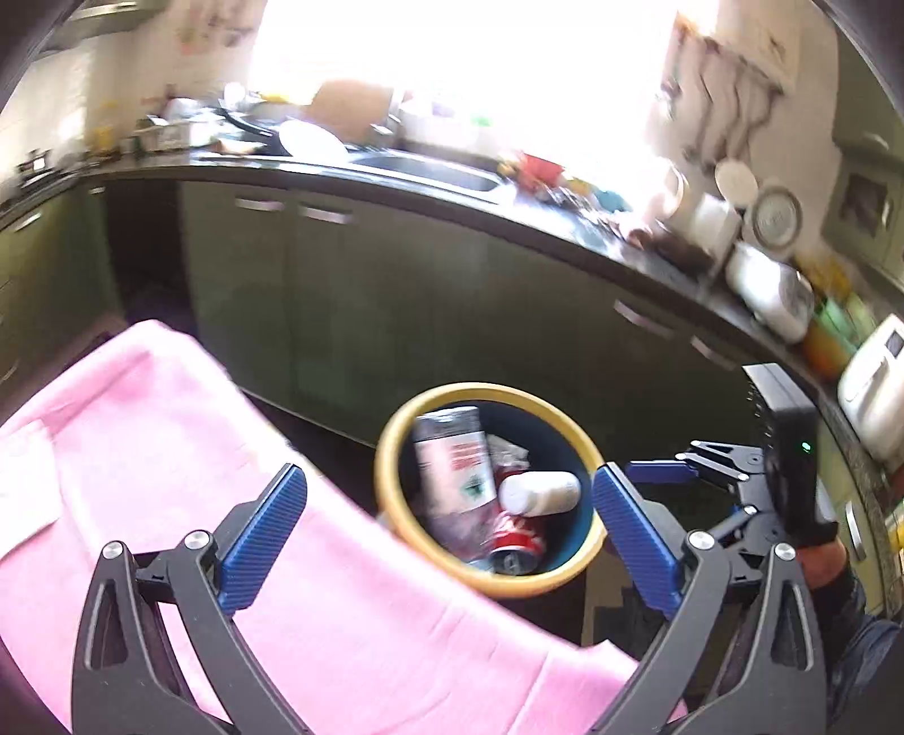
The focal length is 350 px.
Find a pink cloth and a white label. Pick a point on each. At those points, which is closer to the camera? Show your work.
Pink cloth: at (365, 636), depth ≈ 14.0 cm
White label: at (456, 470), depth ≈ 28.6 cm
Compare the depths: 14.0 < 28.6
Closer to the camera: pink cloth
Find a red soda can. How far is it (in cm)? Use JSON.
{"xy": [516, 537], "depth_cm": 29.8}
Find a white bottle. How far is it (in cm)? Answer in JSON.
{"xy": [529, 493], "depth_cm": 30.6}
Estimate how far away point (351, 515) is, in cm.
19.5
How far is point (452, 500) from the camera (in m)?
0.280
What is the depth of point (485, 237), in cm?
54.2
